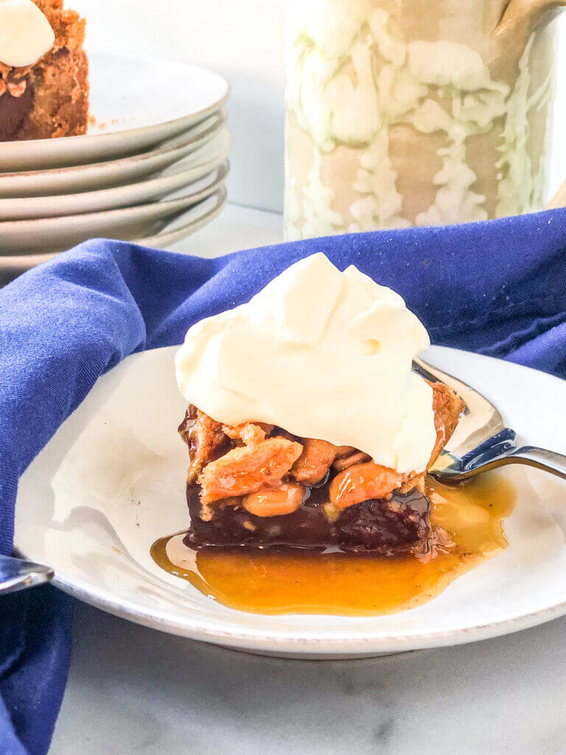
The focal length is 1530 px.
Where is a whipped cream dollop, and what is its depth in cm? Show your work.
Position in the image: (318, 365)
Endpoints: (187, 333), (432, 394)
Size in the image = sqrt((432 - 187)^2 + (394 - 333)^2) = 252 px
True size: about 7.0 cm
Depth = focal length * true size / size in the image = 1530 * 7.0 / 252 = 42.5 cm
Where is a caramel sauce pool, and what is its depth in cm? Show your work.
Position in the image: (353, 572)
Endpoints: (169, 572), (504, 536)
Size in the image = sqrt((504 - 169)^2 + (572 - 536)^2) = 337 px
True size: about 9.3 cm
Depth = focal length * true size / size in the image = 1530 * 9.3 / 337 = 42.2 cm
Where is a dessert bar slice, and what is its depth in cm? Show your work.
Position in the image: (304, 489)
Endpoints: (188, 484), (426, 496)
Size in the image = sqrt((426 - 188)^2 + (496 - 484)^2) = 238 px
True size: about 6.7 cm
Depth = focal length * true size / size in the image = 1530 * 6.7 / 238 = 43.1 cm
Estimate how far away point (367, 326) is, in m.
0.42
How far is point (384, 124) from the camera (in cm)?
55.1
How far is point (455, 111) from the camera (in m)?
0.54
